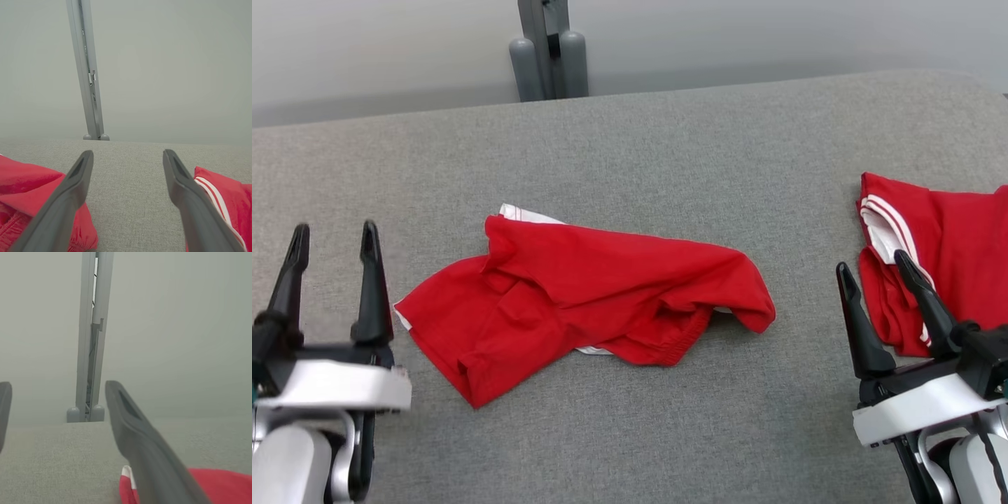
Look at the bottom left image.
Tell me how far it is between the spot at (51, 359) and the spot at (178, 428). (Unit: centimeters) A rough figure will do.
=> 35 cm.
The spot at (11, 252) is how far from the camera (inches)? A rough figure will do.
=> 19 in.
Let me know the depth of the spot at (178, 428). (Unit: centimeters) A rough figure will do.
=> 44 cm.
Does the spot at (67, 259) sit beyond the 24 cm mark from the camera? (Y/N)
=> Y.
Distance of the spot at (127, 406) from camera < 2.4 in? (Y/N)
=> N.
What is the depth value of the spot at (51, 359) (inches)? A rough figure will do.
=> 24 in.
